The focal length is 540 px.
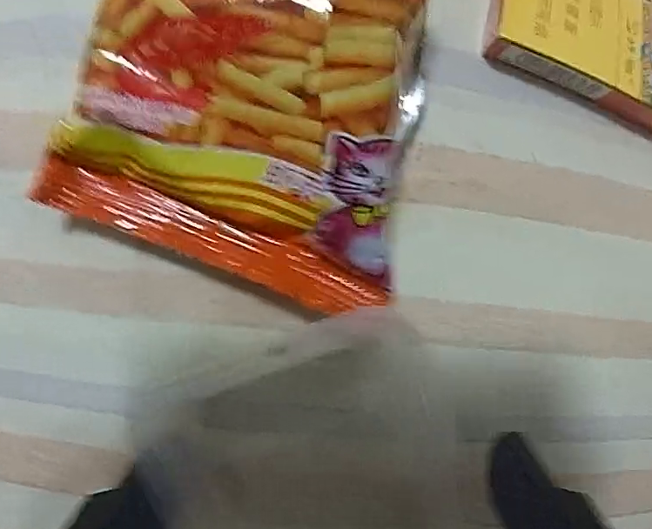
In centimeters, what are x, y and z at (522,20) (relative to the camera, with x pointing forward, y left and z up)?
(17.7, -7.3, 9.3)

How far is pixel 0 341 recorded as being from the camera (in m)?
0.173

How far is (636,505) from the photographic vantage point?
189 millimetres

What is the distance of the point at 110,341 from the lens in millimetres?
178

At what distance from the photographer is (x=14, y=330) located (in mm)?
175

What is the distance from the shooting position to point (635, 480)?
190 millimetres

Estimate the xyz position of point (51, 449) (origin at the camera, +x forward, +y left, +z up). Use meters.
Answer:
(0.173, 0.103, -0.068)

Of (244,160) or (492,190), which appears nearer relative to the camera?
(244,160)

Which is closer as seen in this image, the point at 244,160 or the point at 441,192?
the point at 244,160

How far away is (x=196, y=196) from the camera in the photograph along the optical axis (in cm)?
16.2

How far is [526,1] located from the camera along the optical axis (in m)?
0.177

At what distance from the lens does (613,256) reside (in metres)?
0.197

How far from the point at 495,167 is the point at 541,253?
3.7 centimetres

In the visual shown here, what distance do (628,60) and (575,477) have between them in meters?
0.171

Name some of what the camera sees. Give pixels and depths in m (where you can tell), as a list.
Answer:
- blurred clear wrapper (320,448)
- striped table (504,248): 0.192 m

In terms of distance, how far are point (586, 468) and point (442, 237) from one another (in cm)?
11.3

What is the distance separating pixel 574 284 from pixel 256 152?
13.0 cm
